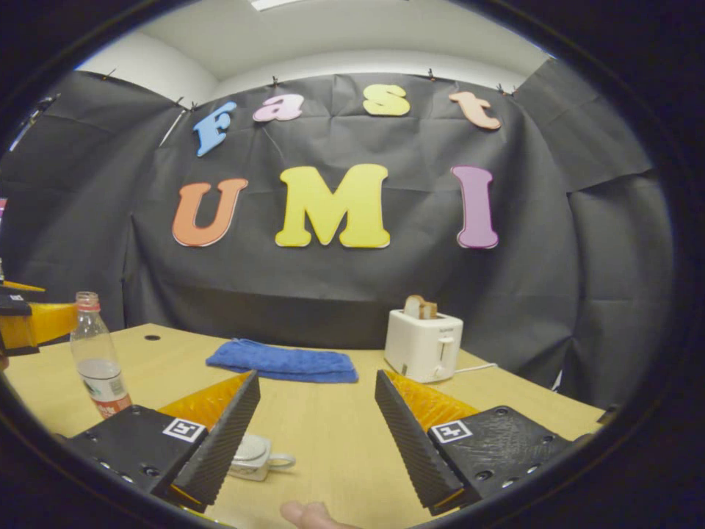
What is the depth value of the spot at pixel 380,130?
1) 75.7 cm
2) 146.6 cm
-> 1
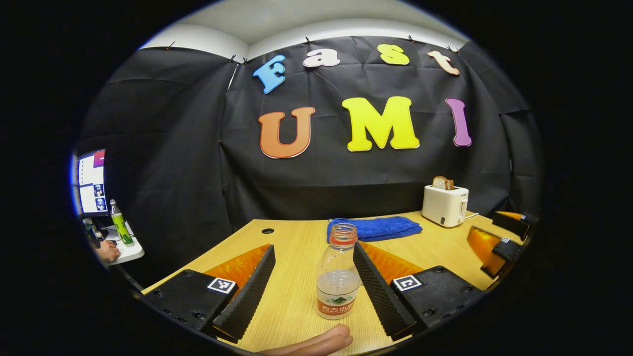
What is the depth value of the spot at pixel 240,231?
1) 34.7 cm
2) 51.5 cm
-> 2
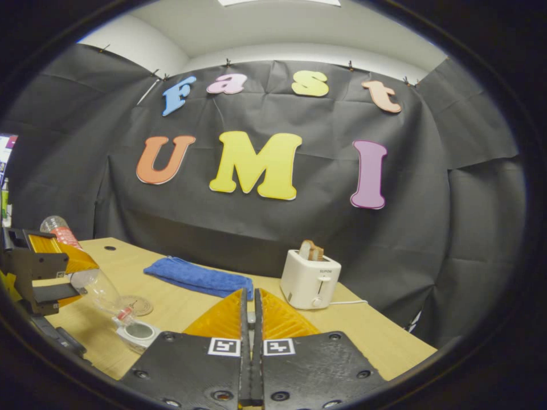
What is the depth value of the spot at pixel 229,102?
1) 78.5 cm
2) 54.9 cm
-> 1
